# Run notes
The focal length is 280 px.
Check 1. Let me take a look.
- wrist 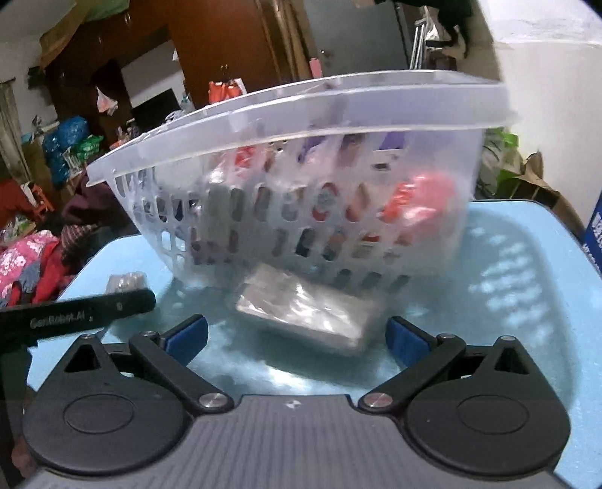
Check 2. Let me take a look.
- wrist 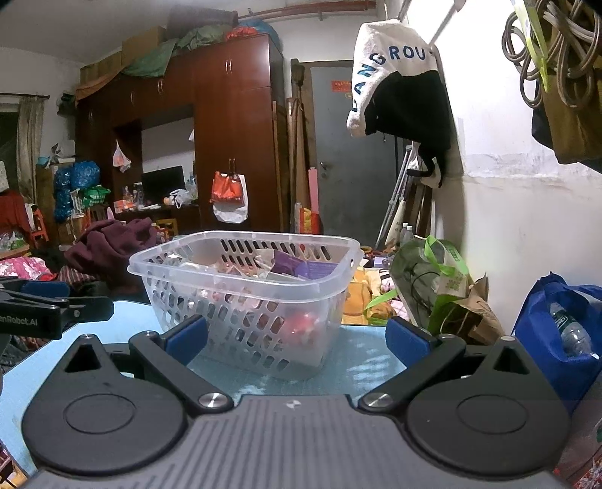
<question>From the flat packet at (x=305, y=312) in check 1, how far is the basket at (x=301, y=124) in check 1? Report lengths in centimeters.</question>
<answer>9.3cm</answer>
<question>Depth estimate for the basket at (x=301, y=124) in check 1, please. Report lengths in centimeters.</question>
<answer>9.4cm</answer>
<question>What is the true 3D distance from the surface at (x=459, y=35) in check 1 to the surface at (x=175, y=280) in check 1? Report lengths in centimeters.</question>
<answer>128.2cm</answer>
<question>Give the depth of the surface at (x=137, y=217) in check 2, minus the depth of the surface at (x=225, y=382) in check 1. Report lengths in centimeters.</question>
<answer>256.0cm</answer>
